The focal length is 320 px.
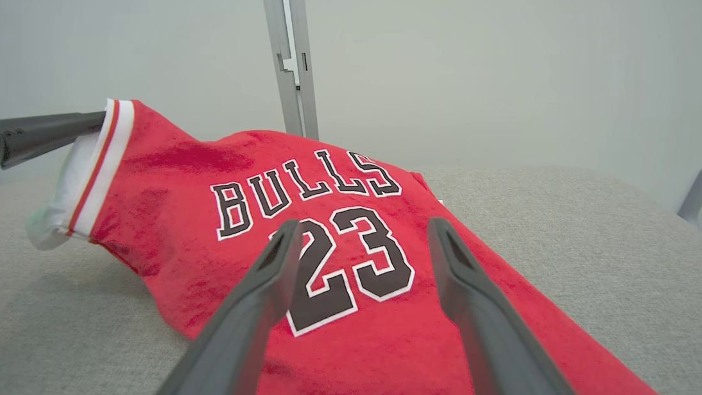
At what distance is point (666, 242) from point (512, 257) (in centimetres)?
16.6

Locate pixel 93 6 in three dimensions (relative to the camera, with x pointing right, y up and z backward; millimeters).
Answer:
(-550, 408, -661)

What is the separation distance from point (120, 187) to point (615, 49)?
0.859m

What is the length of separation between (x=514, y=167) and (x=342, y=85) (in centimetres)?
41.0

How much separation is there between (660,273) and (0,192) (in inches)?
33.55

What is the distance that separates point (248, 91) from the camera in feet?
2.383

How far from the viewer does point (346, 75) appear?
0.692m

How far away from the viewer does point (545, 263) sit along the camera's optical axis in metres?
0.273

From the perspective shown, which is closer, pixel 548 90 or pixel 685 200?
pixel 548 90

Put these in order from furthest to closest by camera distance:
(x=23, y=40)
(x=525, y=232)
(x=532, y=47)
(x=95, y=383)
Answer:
(x=23, y=40)
(x=532, y=47)
(x=525, y=232)
(x=95, y=383)

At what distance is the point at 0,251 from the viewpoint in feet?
1.076

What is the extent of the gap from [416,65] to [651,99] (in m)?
0.514

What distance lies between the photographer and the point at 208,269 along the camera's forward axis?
0.706ft

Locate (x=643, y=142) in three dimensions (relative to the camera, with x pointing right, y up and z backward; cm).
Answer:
(67.2, 12.7, -70.7)

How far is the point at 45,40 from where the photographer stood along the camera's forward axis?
2.300 feet

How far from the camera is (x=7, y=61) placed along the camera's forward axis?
2.396ft

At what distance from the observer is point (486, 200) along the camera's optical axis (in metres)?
0.372

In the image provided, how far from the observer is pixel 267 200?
0.259 m

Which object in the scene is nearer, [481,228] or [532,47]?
[481,228]

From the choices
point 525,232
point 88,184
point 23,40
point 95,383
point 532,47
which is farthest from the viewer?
point 23,40

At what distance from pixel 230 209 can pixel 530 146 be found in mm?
719

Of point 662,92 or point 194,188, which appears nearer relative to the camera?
point 194,188

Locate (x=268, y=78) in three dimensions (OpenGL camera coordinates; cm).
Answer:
(-18.2, 26.3, -70.8)
